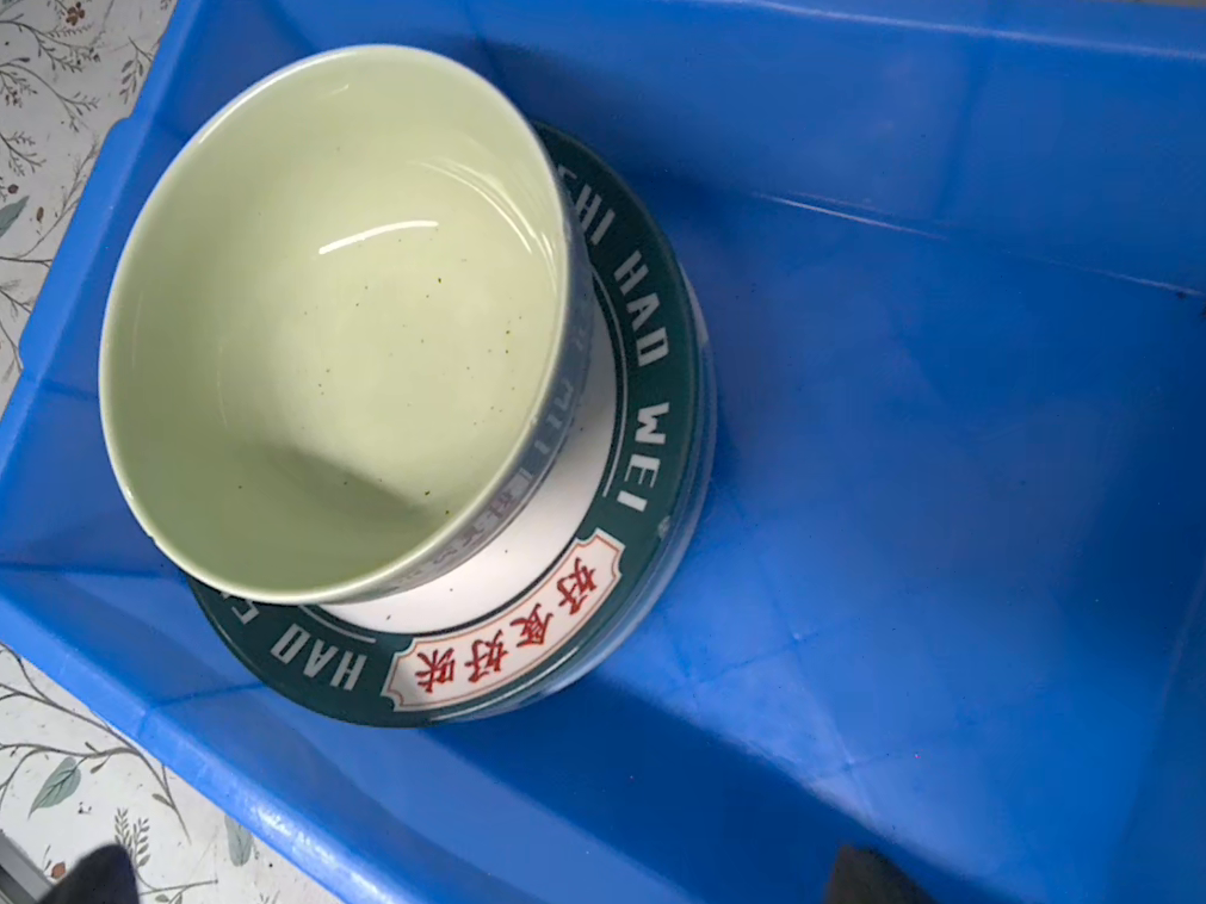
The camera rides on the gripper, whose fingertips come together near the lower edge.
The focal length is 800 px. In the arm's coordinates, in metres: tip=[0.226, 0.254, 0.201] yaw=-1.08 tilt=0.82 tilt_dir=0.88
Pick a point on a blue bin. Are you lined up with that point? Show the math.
Blue bin: pixel (1145, 605)
Spot straight below the gripper: (696, 757)
Error right in the picture ≈ 0.125 m
Error up in the picture ≈ 0.040 m
Picture right, in the arm's axes = (cos(yaw), sin(yaw)) = (cos(-1.08), sin(-1.08)) = (0.471, -0.882)
Picture up, in the arm's axes = (-sin(yaw), cos(yaw)) = (0.882, 0.471)
Move = error right * picture right + error up * picture up = 0.125 * (0.471, -0.882) + 0.040 * (0.882, 0.471) = (0.094, -0.091) m
Target = tip + move = (0.226, 0.254) + (0.094, -0.091) = (0.320, 0.163) m
Distance to move = sqrt(0.094^2 + (-0.091)^2) = 0.131 m
Lined up (within 0.02 m)? 0.131 >= 0.02, so no
